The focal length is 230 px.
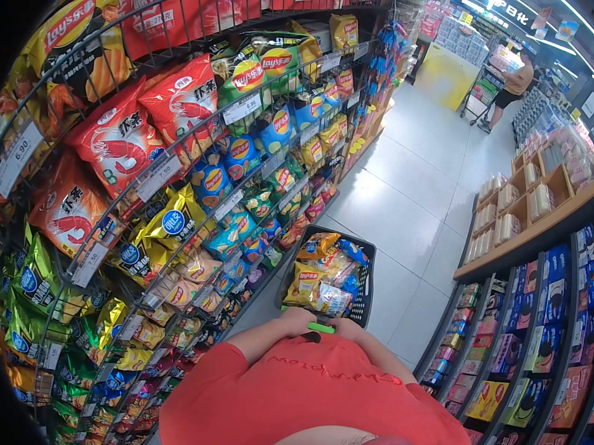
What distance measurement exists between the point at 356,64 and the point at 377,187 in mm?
1321

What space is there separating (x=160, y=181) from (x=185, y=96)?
0.503 feet

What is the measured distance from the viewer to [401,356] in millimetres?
1245

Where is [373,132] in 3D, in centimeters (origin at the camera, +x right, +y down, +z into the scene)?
(69.6, -85.5, 193.7)

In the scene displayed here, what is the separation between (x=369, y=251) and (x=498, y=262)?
36.14 inches

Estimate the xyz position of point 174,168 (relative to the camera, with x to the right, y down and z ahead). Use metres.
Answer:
(-0.228, -0.099, 0.369)

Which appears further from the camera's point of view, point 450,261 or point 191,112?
point 450,261

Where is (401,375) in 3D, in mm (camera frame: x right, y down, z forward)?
(228, 350, 392)

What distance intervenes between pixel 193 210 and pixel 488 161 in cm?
318.1

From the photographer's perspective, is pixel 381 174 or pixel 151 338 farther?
pixel 381 174

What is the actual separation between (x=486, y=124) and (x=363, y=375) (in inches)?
151.38

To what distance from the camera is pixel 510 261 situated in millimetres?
924

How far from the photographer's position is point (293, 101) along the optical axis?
2.236 ft

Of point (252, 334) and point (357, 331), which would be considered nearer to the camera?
point (252, 334)

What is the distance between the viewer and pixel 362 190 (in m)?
1.83

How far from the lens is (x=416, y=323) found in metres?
1.34

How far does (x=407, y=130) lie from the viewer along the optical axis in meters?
2.22

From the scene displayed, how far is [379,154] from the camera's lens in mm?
2009

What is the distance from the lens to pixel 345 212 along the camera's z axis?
5.739ft

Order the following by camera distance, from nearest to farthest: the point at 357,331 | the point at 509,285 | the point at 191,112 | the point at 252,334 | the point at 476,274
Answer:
the point at 191,112 → the point at 252,334 → the point at 357,331 → the point at 509,285 → the point at 476,274

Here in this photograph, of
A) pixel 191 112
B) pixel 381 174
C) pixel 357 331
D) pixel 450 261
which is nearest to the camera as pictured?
pixel 191 112

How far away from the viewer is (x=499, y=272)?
102.3 cm

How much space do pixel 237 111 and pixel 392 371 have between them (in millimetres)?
656
